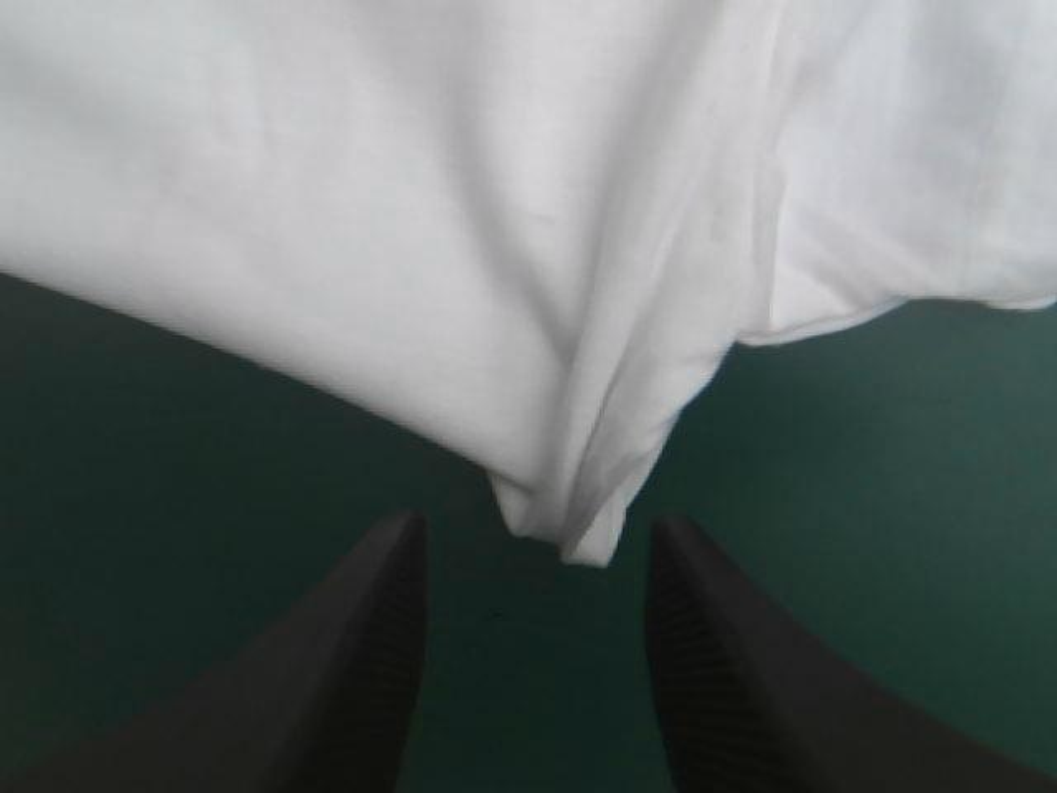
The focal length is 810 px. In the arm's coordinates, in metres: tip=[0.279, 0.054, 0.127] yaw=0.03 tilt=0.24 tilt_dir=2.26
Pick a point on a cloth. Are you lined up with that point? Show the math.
Cloth: pixel (501, 222)
Spot straight below the gripper: (563, 483)
Offset right in the picture ≈ -0.013 m
Offset up in the picture ≈ 0.051 m
Picture right, in the arm's axes = (cos(yaw), sin(yaw)) = (cos(0.03), sin(0.03)) = (1.000, 0.030)
Picture up, in the arm's axes = (-sin(yaw), cos(yaw)) = (-0.030, 1.000)
Move = offset right · picture right + offset up · picture up = -0.013 · (1.000, 0.030) + 0.051 · (-0.030, 1.000) = (-0.015, 0.051) m
Target = tip + move = (0.279, 0.054) + (-0.015, 0.051) = (0.264, 0.105) m
Length of the move = √((-0.015)² + 0.051²) = 0.053 m
Lined up (within 0.02 m)? 0.053 ≥ 0.02, so no
